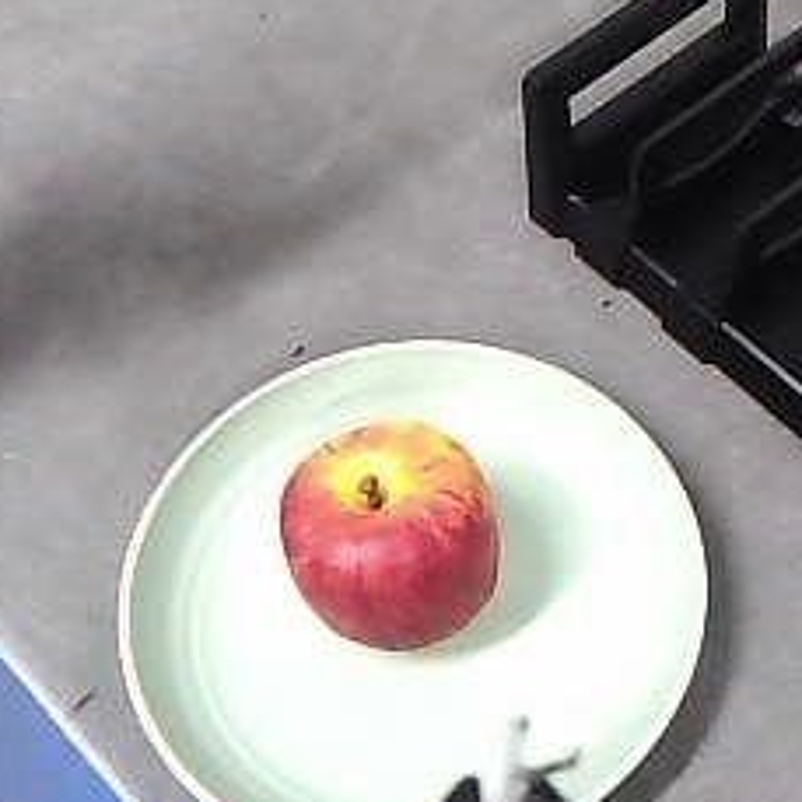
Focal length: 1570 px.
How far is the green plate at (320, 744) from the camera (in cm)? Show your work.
Real size ≈ 20.0 cm
Opposite edges: (124, 674), (691, 518)
Apparent size = √((691 - 124)² + (674 - 518)²) = 588 px
Depth = focal length · real size / apparent size = 1570 · 20.0 / 588 = 53.4 cm
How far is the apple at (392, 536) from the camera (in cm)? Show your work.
Real size ≈ 7.3 cm
Opposite edges: (356, 428), (427, 641)
Apparent size = √((427 - 356)² + (641 - 428)²) = 225 px
Depth = focal length · real size / apparent size = 1570 · 7.3 / 225 = 50.9 cm
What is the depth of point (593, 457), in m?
0.57
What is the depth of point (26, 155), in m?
0.67
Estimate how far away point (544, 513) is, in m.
0.57
